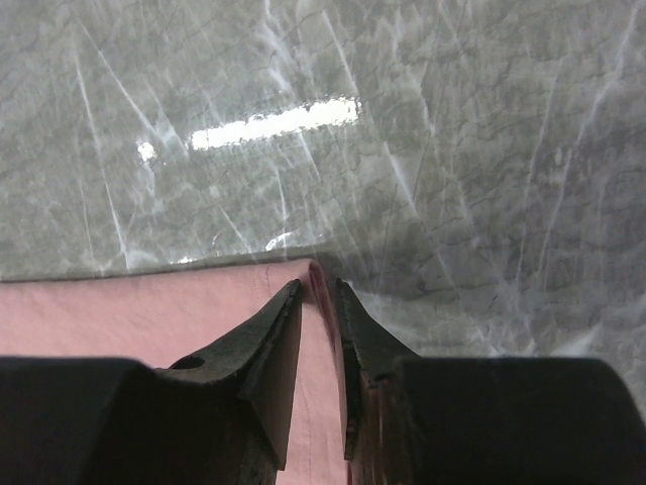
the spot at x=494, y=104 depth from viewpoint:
11.4cm.
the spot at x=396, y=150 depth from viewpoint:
13.0cm.
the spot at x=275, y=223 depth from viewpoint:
15.9cm.
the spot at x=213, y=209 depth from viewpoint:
16.8cm.
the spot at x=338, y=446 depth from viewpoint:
19.2cm.
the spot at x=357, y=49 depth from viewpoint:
12.3cm.
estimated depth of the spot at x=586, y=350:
13.1cm.
